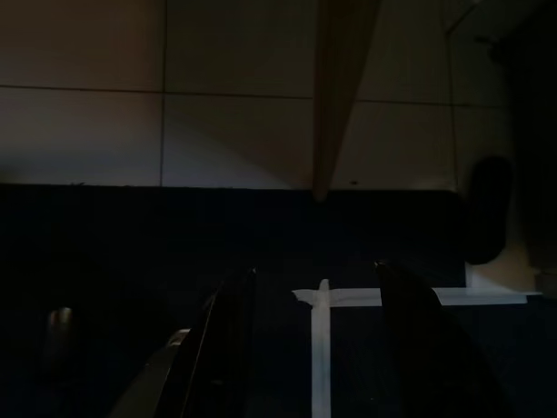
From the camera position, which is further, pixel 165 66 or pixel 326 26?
pixel 165 66

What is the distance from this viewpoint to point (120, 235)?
0.583 metres

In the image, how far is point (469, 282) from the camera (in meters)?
0.630

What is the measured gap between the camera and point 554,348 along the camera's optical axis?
2.082ft

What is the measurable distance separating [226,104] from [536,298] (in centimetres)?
64.6

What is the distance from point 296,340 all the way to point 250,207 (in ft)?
0.741

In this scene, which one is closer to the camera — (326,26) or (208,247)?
(326,26)

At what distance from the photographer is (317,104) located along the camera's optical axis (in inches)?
13.71

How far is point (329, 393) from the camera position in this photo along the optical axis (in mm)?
582

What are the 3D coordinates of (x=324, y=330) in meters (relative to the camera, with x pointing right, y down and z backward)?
(0.076, 0.197, -0.592)

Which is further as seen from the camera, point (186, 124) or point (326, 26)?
point (186, 124)

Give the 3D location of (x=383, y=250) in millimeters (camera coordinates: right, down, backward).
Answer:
(180, 71, -620)

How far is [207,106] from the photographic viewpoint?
0.631 metres

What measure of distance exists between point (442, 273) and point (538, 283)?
0.612 feet

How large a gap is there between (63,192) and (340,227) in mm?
451

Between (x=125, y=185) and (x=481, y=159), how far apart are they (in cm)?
62.5

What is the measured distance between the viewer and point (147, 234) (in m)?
0.588

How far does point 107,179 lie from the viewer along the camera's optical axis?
595 millimetres

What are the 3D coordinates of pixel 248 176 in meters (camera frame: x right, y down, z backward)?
(-0.050, -0.054, -0.618)

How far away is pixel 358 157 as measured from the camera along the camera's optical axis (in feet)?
2.085

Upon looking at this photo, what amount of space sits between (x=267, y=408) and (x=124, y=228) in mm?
360
